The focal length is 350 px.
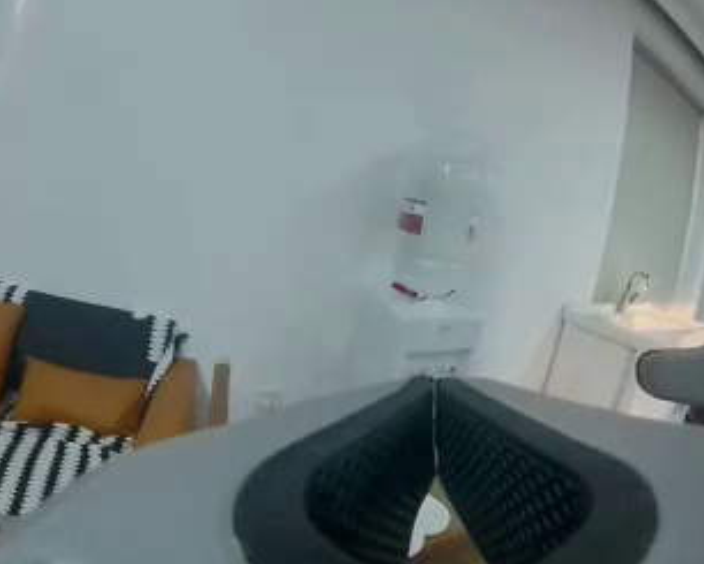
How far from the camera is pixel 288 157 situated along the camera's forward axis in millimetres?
1050

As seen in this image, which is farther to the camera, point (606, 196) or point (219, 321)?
point (606, 196)

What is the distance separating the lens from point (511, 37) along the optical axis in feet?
3.661

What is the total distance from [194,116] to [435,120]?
80.7cm

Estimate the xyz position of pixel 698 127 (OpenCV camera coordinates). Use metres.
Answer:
(3.309, -1.375, 2.069)

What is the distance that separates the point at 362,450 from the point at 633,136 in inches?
106.82

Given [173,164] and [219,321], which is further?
[219,321]

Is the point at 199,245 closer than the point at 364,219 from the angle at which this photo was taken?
Yes

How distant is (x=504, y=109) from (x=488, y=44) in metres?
0.280

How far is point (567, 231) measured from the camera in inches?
57.73

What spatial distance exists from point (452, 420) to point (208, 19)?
4.000 feet

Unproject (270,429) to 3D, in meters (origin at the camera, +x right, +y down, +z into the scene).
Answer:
(-0.022, 0.038, 0.092)

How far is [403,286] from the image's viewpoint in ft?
3.528

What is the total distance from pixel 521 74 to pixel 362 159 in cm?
82.4

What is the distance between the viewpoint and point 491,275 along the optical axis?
1380 mm

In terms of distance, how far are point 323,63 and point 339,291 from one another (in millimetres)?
760

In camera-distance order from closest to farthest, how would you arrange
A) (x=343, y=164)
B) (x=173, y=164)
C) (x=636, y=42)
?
1. (x=173, y=164)
2. (x=343, y=164)
3. (x=636, y=42)

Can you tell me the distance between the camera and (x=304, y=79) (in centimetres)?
99.0

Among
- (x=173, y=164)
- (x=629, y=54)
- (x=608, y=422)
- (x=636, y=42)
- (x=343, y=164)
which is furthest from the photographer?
(x=636, y=42)

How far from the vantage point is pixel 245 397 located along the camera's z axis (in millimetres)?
1232

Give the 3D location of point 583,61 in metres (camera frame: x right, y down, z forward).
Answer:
(1.132, -1.093, 1.248)

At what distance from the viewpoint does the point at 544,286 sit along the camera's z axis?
1501mm

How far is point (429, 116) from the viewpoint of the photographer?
112.2 cm
